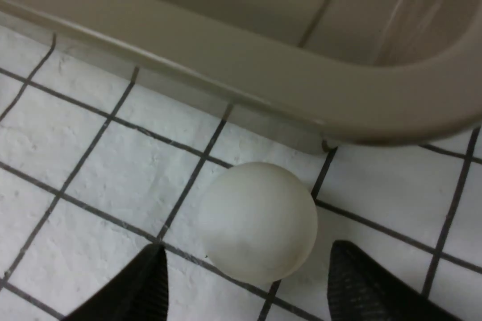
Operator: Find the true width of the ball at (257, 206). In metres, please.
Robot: Approx. 0.038 metres.
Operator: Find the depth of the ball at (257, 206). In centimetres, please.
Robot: Approx. 12.1 centimetres.
